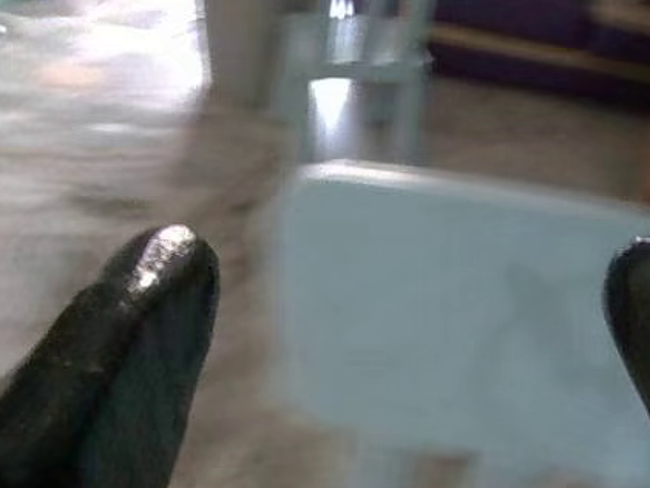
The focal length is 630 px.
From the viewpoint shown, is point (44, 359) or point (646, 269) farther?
point (646, 269)

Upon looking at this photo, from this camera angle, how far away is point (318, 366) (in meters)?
0.415

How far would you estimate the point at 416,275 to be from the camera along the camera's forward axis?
1.200ft

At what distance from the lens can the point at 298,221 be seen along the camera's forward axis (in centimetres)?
36.9

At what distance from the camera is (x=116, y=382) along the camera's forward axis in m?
0.069

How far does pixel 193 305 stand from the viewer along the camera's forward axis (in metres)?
0.095

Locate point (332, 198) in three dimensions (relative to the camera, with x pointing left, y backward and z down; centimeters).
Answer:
(-0.5, -35.6, -2.6)

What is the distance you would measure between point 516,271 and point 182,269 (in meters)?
0.288

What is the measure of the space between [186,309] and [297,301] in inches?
12.02

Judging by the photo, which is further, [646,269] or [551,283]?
[551,283]

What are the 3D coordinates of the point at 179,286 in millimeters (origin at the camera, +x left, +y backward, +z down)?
(20, -89, 6)

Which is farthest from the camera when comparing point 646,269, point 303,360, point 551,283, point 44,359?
point 303,360

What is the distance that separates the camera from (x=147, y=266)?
87mm

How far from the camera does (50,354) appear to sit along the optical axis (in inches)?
2.71

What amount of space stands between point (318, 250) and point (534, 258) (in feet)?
0.409

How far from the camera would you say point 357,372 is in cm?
41.1

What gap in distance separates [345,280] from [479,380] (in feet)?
0.353

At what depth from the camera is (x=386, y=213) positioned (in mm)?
352

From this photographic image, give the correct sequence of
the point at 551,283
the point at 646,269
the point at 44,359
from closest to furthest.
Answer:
1. the point at 44,359
2. the point at 646,269
3. the point at 551,283

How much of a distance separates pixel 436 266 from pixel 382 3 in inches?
36.66

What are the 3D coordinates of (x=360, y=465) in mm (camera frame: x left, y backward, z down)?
(-26, -456, 160)
